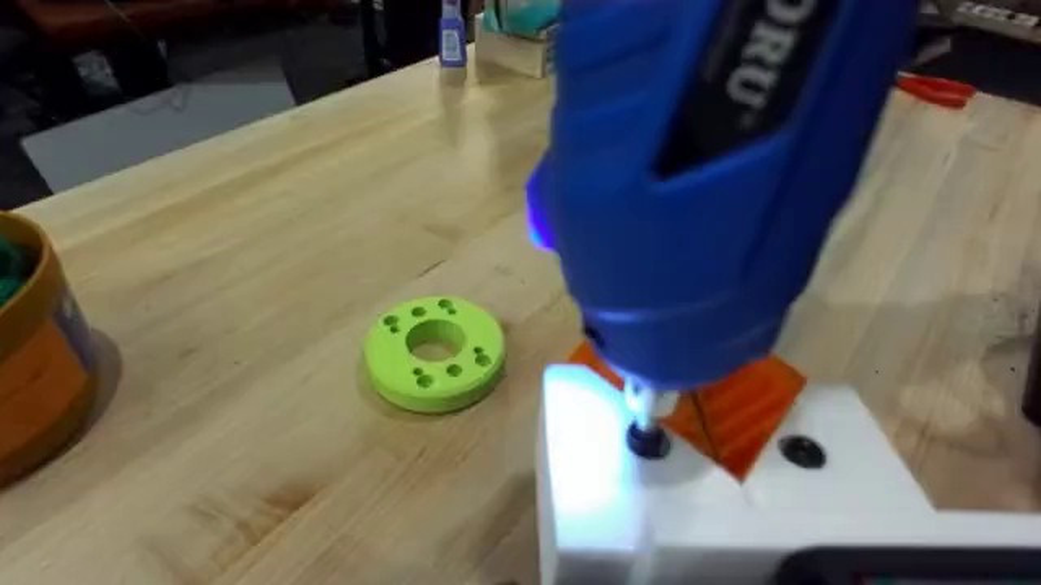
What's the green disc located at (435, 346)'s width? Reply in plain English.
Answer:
Roughly 86 mm.
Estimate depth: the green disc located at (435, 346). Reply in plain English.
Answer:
The green disc located at (435, 346) sits about 397 mm away.
